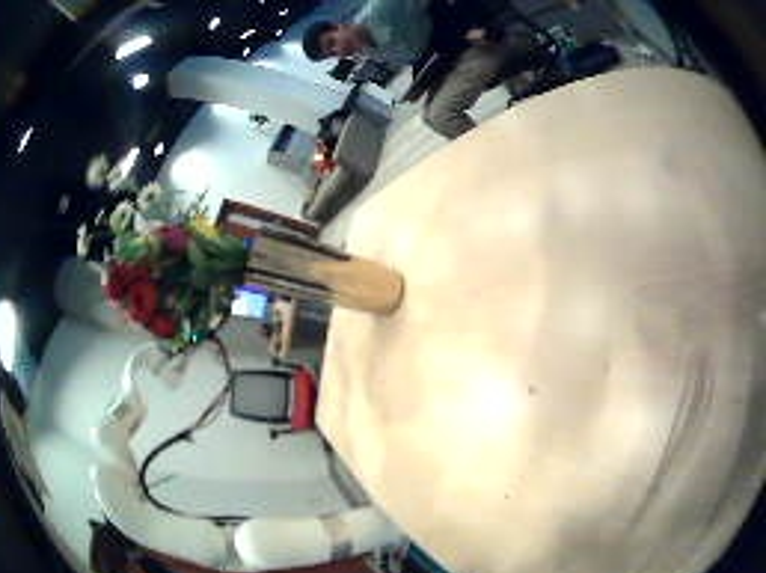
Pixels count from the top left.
Side to side, the width of the vase at [289, 262] is about 0.080 metres.
